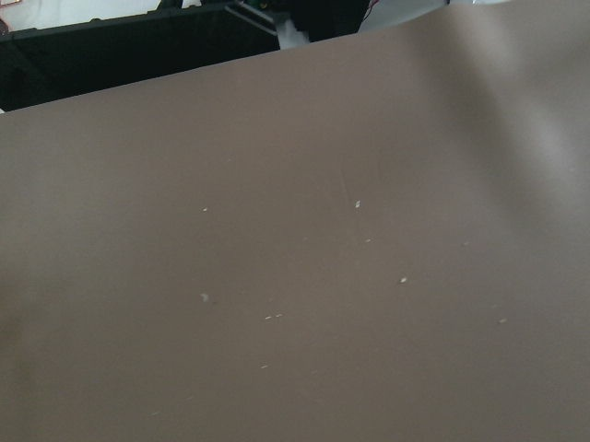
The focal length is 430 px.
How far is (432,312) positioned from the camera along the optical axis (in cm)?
35.7

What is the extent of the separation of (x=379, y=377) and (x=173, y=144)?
30.5 centimetres

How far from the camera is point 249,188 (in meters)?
0.42

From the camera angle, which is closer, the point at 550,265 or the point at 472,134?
the point at 550,265

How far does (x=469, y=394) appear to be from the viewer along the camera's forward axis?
330mm

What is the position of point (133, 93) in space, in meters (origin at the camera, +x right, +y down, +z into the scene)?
(-0.184, -0.148, 0.487)

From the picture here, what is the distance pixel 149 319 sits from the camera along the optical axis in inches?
15.03

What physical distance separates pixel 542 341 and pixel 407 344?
105 millimetres

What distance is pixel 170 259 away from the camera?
0.40 metres

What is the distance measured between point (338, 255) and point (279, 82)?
209 millimetres

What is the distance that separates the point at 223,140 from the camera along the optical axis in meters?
0.45

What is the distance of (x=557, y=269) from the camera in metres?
0.36

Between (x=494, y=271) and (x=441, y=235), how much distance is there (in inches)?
2.07

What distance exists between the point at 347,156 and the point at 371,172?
30 mm

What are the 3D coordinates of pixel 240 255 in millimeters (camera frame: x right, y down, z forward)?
(-51, 30, 395)

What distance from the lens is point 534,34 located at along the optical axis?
0.46 m

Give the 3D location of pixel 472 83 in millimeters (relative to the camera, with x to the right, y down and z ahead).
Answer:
(182, -145, 441)

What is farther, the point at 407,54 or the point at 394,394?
the point at 407,54

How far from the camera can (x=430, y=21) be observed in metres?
0.48

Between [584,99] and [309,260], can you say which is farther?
[584,99]

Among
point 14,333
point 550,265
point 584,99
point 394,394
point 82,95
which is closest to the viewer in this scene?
point 394,394

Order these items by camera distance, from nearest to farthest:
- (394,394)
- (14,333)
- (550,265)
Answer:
(394,394) → (550,265) → (14,333)

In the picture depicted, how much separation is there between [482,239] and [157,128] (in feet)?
1.13
